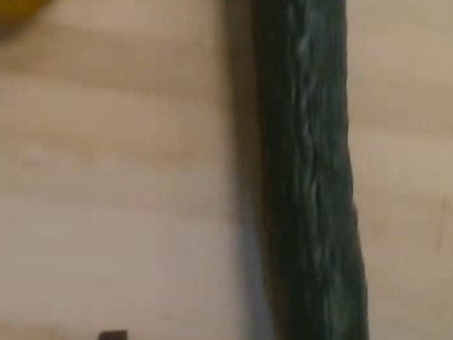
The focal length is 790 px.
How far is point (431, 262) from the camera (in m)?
0.33
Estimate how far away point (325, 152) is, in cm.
29.5
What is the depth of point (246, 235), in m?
0.32
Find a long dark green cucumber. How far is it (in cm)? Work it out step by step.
Location: (318, 280)
Endpoints: (265, 187), (352, 181)
Apparent span = sqrt((352 - 265)^2 + (187 - 181)^2) = 87 px
True span ≈ 3.2 cm
Distance from the camera = focal length * true span / apparent span = 790 * 3.2 / 87 = 29.1 cm
